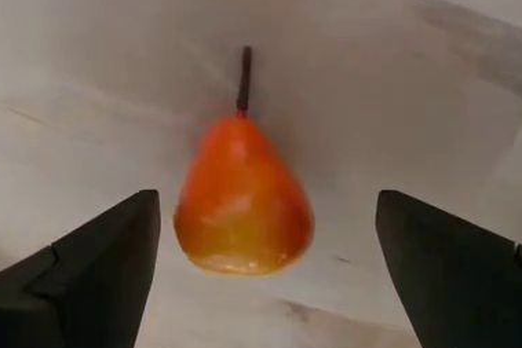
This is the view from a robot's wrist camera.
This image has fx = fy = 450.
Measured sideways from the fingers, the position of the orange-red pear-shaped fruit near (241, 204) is 8 millimeters left.
